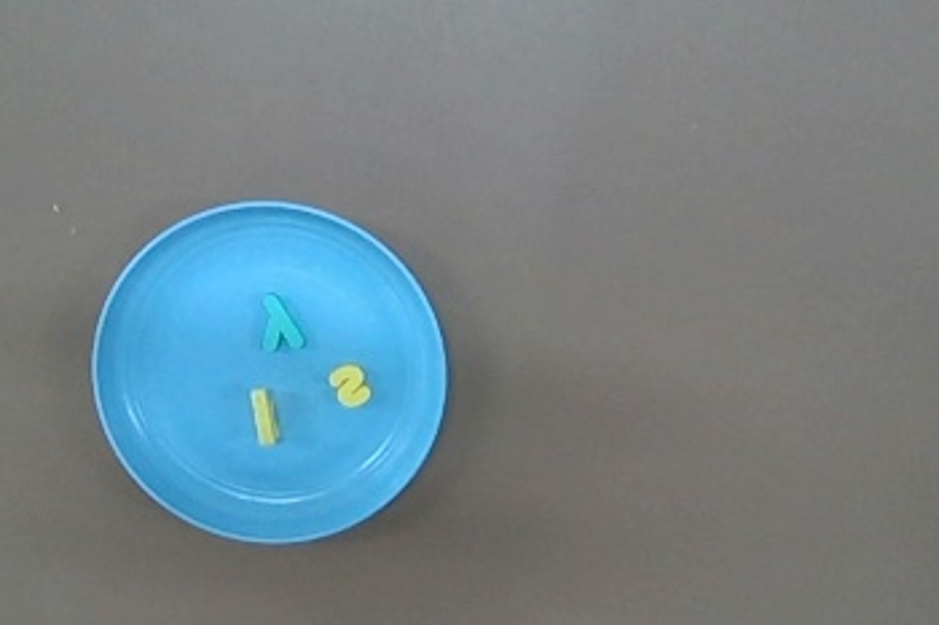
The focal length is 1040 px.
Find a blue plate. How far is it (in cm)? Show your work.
Position in the image: (194, 333)
Edge pixels: (95, 372), (446, 372)
Span in pixels = 446 - 95 = 351 px
Actual span: about 19.8 cm
Distance = focal length * actual span / span in pixels = 1040 * 19.8 / 351 = 58.7 cm
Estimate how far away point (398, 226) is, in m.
0.590
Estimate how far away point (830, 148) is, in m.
0.581
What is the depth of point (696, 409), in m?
0.612
